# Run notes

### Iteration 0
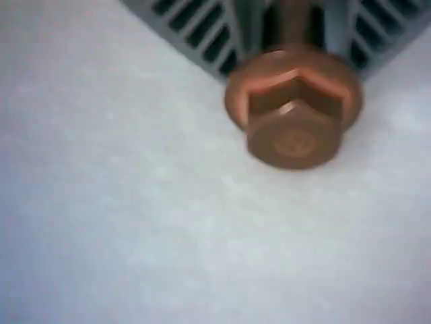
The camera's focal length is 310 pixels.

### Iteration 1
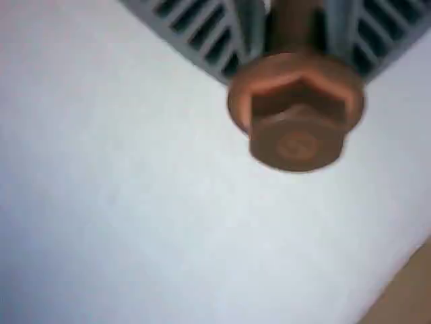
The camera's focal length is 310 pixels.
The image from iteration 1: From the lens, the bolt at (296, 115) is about 64 mm away.
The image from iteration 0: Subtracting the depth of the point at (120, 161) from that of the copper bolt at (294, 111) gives -54 mm.
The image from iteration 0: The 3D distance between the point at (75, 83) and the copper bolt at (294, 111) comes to 76 mm.
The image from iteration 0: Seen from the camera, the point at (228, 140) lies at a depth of 116 mm.
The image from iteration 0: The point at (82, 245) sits 133 mm from the camera.
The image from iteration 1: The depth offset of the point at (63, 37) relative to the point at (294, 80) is 280 mm.
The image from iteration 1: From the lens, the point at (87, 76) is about 337 mm away.
